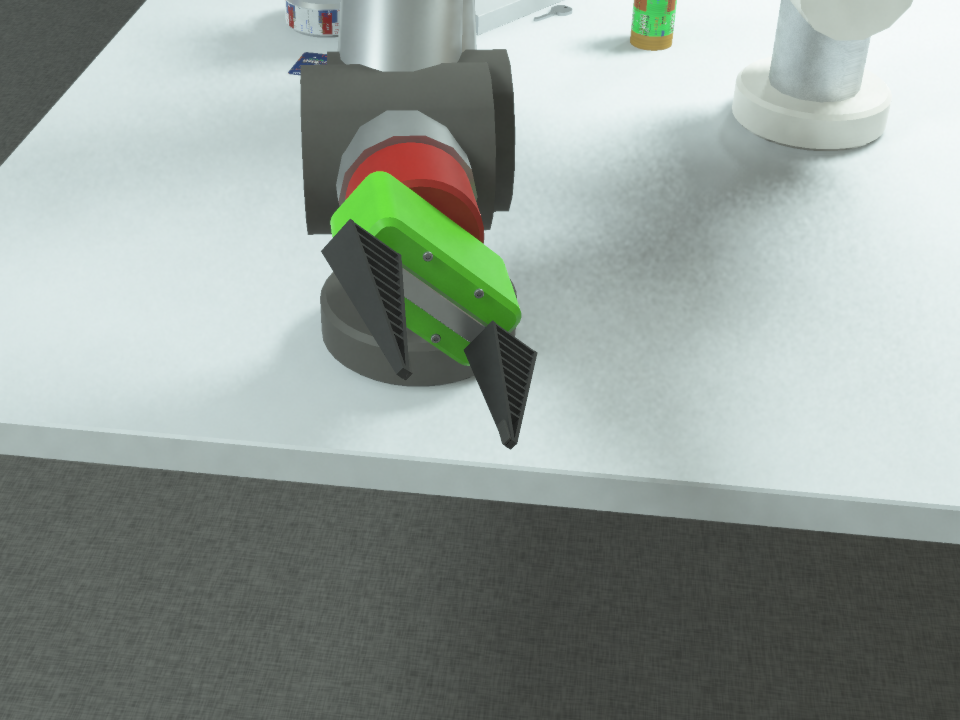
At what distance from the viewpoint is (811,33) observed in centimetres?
114.7

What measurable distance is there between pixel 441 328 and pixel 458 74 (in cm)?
18.7

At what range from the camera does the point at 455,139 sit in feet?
2.523

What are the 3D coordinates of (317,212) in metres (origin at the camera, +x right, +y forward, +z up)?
(-0.095, 0.783, 0.086)

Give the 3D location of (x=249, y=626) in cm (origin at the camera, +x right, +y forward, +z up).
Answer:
(-28.7, 167.1, -33.2)

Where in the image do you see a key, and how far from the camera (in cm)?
(556, 11), 142.5 cm

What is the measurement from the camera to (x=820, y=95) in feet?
3.855

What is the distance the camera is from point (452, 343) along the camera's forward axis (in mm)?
682

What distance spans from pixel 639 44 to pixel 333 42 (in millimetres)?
308

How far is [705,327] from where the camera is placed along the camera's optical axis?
0.948m

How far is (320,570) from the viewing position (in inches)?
69.06

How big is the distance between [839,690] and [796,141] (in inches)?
29.44

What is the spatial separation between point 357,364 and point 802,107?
1.680ft

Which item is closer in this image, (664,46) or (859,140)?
(859,140)

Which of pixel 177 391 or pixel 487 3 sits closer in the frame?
pixel 177 391

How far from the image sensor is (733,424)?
2.815 feet

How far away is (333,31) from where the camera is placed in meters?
1.354

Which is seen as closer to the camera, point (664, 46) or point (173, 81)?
point (173, 81)
